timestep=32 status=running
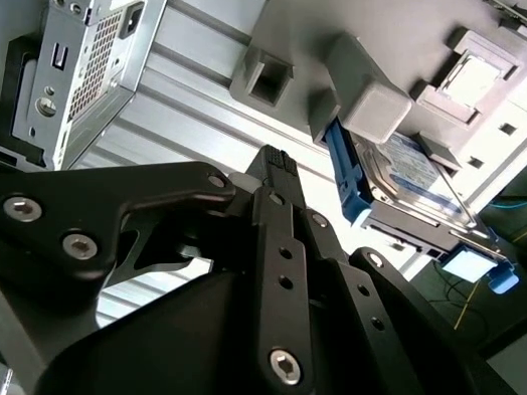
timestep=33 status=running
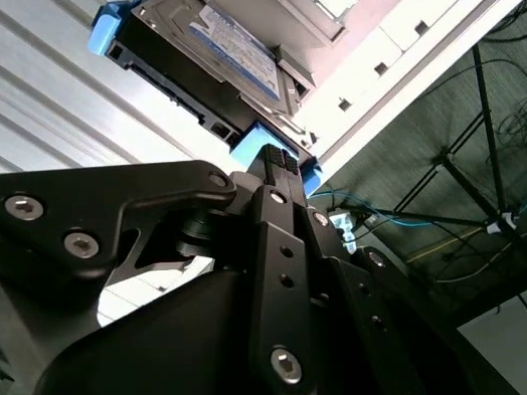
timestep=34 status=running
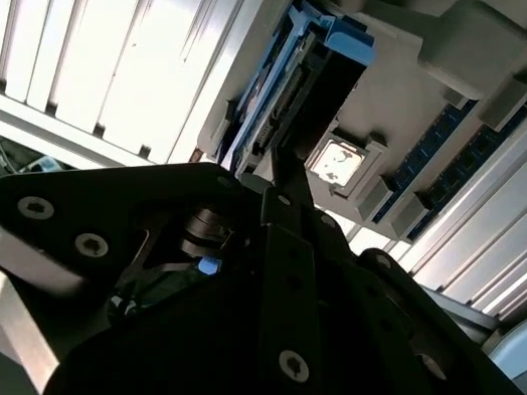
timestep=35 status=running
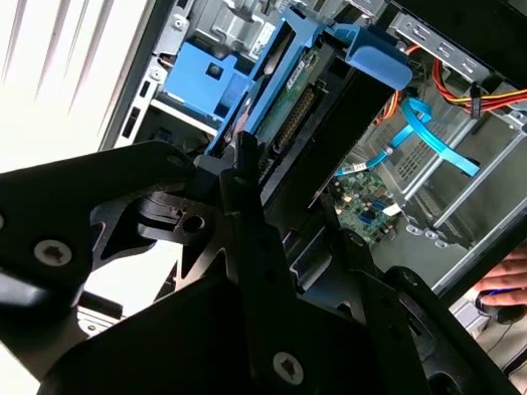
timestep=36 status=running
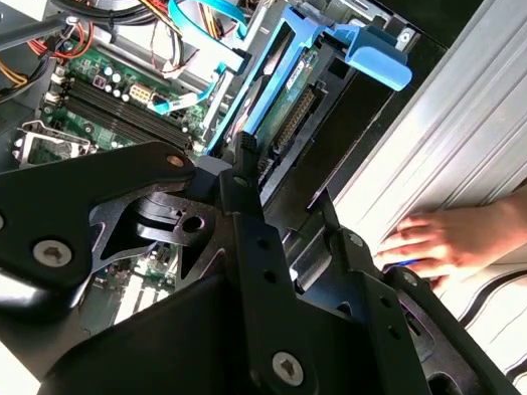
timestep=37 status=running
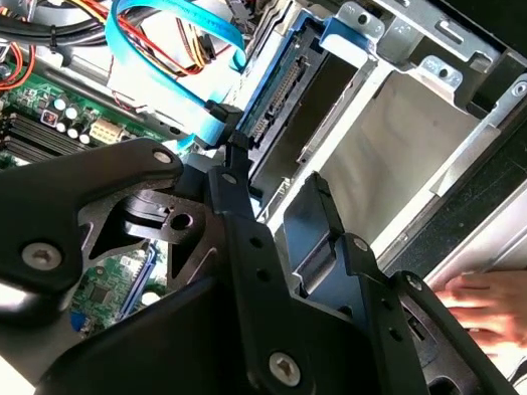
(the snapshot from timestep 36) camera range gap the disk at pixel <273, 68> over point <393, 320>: 0.079 m
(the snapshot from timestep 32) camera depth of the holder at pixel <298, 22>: 0.320 m
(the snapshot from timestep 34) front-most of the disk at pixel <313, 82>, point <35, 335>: Point <35, 335>
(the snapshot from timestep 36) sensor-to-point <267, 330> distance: 0.071 m
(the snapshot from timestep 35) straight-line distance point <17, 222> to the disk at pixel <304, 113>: 0.093 m
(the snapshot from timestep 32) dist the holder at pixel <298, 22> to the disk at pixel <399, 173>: 0.146 m
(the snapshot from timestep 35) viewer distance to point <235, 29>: 0.271 m
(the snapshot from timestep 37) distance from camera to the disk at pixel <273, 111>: 0.157 m
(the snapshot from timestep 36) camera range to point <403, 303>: 0.116 m
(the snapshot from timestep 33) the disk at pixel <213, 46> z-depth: 0.196 m
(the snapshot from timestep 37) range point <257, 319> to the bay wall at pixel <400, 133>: 0.191 m
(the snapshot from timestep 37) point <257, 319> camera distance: 0.071 m
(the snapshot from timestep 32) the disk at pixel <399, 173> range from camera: 0.276 m
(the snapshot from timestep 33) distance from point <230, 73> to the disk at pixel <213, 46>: 0.023 m
